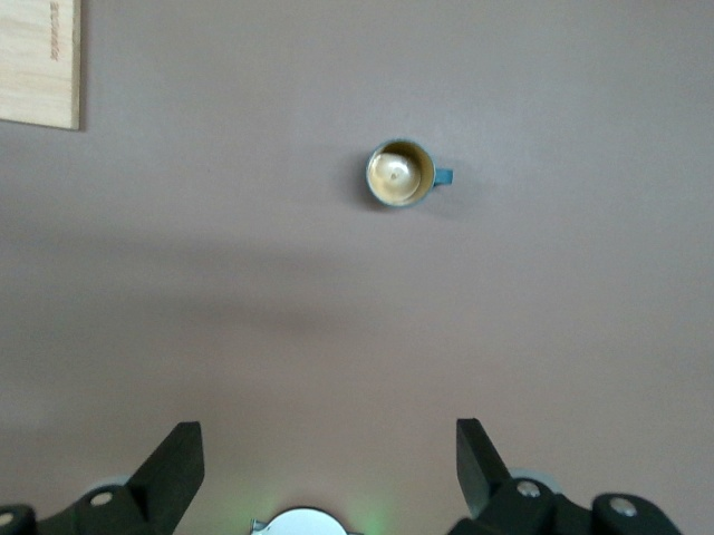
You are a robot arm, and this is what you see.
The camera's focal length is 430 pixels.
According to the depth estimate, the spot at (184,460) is 134 millimetres from the camera.
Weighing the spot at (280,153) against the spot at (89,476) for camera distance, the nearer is the spot at (280,153).
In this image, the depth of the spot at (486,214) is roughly 616 millimetres.
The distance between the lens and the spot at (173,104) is 592 millimetres.
